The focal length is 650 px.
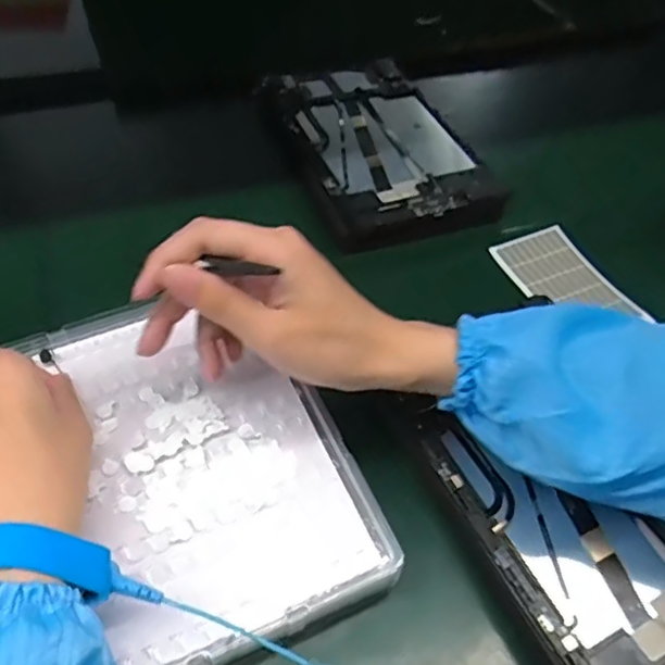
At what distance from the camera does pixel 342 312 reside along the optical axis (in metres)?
0.325

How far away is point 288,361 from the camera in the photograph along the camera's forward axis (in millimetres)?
321

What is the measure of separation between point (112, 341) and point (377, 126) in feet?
1.123

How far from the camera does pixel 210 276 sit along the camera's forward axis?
0.310 meters

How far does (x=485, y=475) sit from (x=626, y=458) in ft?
0.278

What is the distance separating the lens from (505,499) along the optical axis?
360mm

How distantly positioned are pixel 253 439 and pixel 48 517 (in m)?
0.117

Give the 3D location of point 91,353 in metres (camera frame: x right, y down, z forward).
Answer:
(-0.147, 0.013, 0.394)

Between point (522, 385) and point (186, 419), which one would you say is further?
point (186, 419)

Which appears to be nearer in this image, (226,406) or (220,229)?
(220,229)

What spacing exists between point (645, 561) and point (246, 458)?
0.228 metres

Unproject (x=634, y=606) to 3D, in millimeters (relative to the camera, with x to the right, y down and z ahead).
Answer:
(151, 137, 323)

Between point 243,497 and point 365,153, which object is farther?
point 365,153

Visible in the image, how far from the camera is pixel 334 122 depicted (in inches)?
23.92

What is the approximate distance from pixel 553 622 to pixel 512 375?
12.2 cm

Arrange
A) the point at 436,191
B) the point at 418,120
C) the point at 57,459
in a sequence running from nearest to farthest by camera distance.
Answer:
the point at 57,459, the point at 436,191, the point at 418,120

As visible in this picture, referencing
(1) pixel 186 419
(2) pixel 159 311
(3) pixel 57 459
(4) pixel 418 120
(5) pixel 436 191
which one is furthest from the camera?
(4) pixel 418 120

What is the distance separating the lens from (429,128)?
0.608 metres

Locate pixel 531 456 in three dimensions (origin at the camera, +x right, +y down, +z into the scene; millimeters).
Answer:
(100, 62, 324)

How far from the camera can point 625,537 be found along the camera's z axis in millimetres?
359

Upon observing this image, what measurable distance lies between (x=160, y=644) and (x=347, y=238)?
0.329 m

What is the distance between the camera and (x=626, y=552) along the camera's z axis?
36.1 centimetres

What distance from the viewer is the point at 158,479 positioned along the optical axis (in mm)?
344
